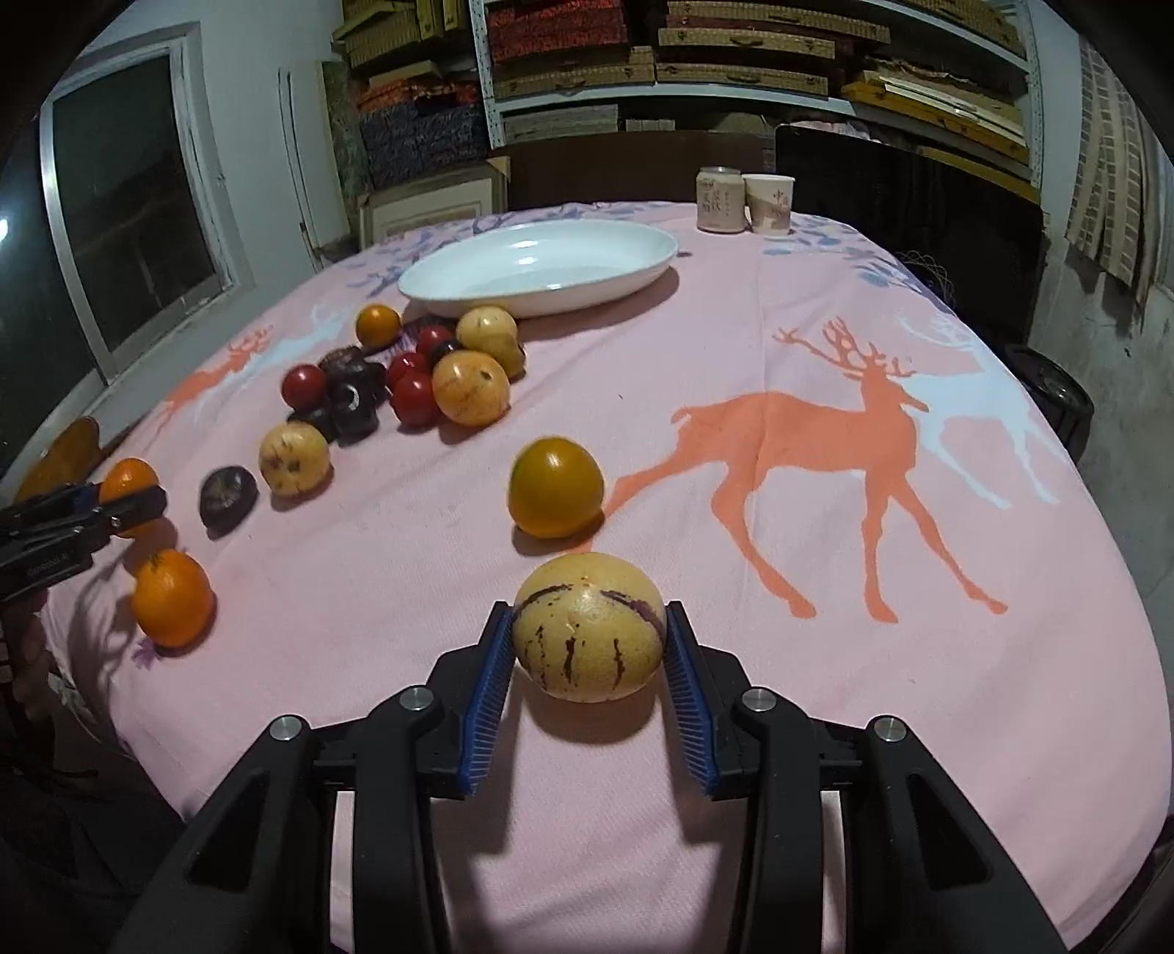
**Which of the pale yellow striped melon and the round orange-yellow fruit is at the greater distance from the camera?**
round orange-yellow fruit

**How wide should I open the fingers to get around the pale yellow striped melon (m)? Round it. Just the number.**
0.04

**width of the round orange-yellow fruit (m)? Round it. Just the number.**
0.04

